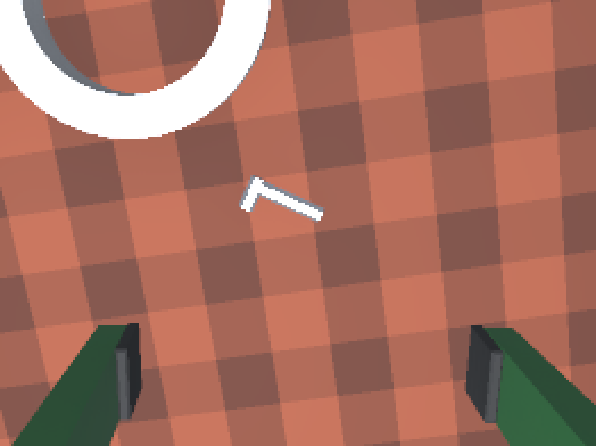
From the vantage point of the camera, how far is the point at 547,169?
0.285 metres

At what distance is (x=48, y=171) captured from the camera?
0.277 m

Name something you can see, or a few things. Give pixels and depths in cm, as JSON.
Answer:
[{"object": "hex key", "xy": [278, 196], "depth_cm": 27.7}]

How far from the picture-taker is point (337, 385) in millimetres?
303

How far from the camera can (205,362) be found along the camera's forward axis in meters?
0.298
